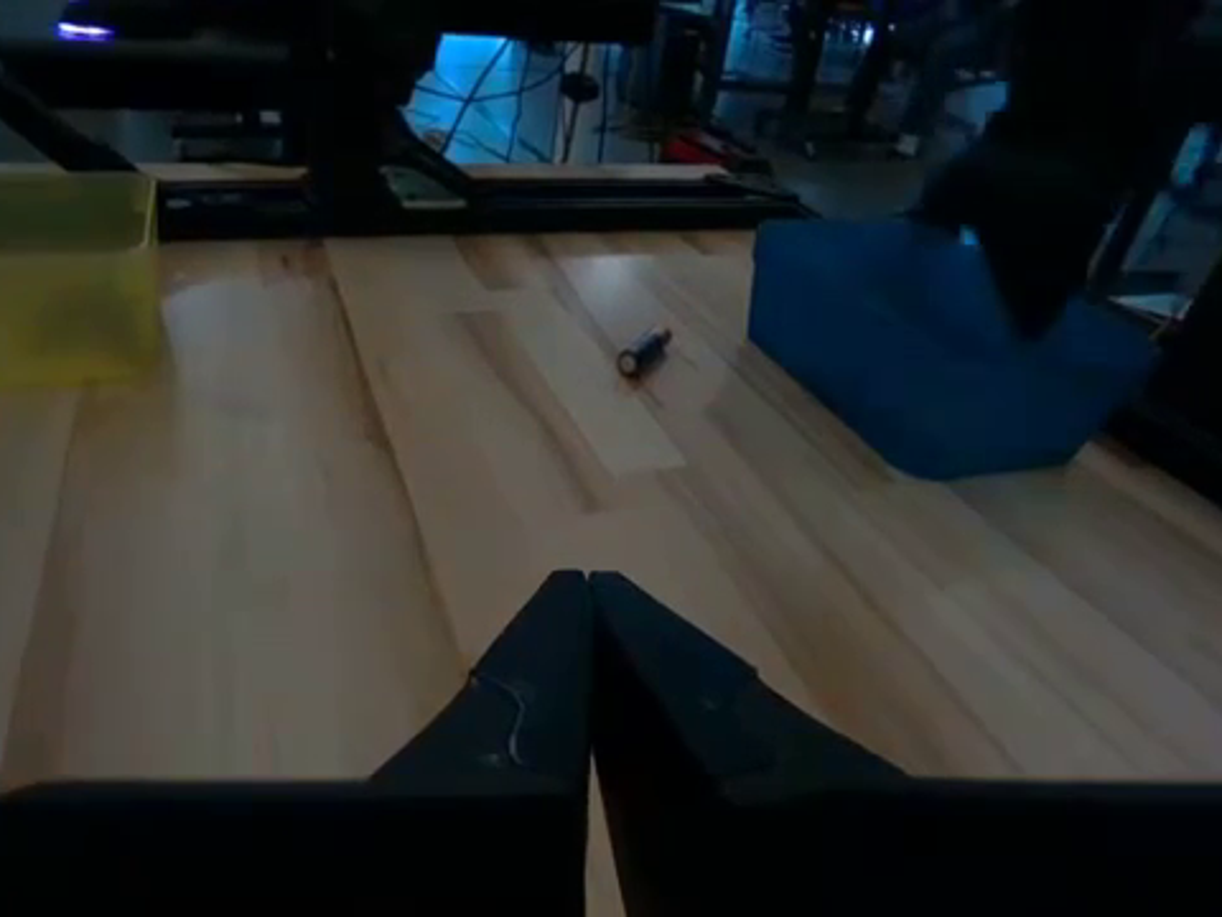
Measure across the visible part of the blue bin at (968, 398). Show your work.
Real size ≈ 19.0 cm
Edges: (757, 270), (1094, 433)
Size in pixels = √((1094 − 757)² + (433 − 270)²) = 374 px
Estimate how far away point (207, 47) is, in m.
0.793
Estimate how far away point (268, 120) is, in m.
0.847
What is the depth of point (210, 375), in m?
0.417
